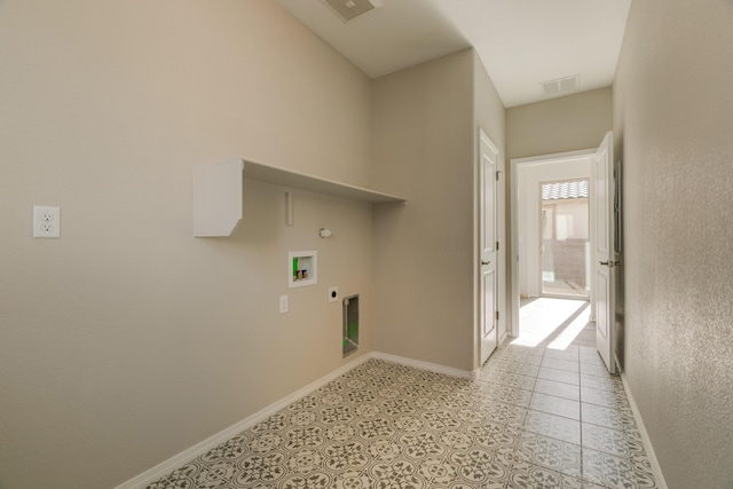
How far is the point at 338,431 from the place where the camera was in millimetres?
2014

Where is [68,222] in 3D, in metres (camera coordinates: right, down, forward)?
(-1.21, -0.09, 1.35)

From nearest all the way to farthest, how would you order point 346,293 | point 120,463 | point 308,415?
1. point 120,463
2. point 308,415
3. point 346,293

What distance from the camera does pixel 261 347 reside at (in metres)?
2.16

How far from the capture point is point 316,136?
2613mm

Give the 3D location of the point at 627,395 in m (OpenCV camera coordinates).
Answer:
(1.92, 1.11, 2.44)

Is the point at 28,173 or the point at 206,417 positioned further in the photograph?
the point at 206,417

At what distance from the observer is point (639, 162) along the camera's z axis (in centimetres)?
207

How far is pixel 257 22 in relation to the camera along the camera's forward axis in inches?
84.0

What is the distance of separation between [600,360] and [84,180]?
13.5 feet

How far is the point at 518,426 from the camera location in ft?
6.75

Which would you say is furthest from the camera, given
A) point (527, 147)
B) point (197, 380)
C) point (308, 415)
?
point (527, 147)

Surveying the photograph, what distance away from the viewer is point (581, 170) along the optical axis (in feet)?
20.2

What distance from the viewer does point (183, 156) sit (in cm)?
174

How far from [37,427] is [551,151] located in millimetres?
4537

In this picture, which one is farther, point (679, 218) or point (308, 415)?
point (308, 415)

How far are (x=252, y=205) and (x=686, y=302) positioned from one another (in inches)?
84.3

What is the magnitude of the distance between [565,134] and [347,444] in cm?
377

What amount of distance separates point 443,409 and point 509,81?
3.17 meters

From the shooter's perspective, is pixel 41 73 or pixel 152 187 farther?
pixel 152 187

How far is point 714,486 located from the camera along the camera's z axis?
989 mm

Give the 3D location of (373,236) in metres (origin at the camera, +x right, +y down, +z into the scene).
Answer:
(0.07, -0.08, 3.27)

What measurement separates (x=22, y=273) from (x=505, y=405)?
271cm
